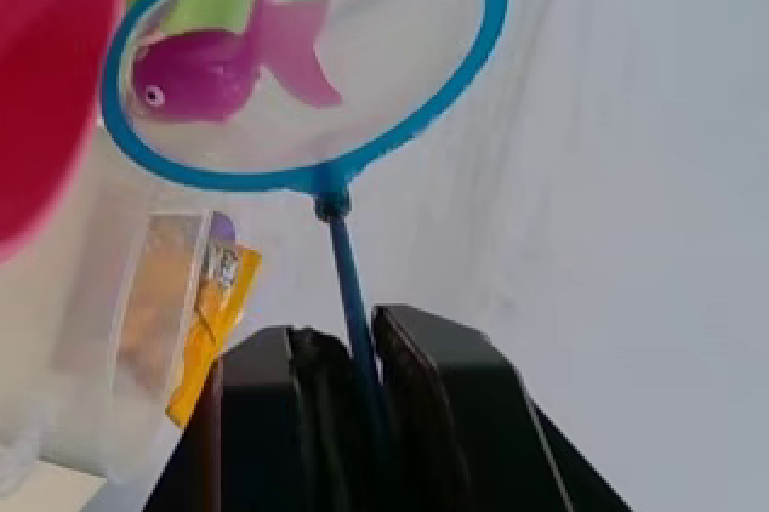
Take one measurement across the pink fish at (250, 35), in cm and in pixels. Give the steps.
Real size ≈ 3.4 cm
Endpoints: (139, 51), (322, 26)
Size in pixels = √((322 − 139)² + (51 − 26)²) = 185 px
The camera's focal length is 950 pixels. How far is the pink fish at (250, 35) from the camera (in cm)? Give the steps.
Distance from the camera = focal length × real size ÷ size in pixels = 950 × 3.4 ÷ 185 = 17.5 cm
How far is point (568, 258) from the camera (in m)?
0.72
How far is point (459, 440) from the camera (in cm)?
6.6
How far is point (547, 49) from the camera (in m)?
0.68
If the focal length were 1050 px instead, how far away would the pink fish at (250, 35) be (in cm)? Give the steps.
Distance from the camera = focal length × real size ÷ size in pixels = 1050 × 3.4 ÷ 185 = 19.3 cm
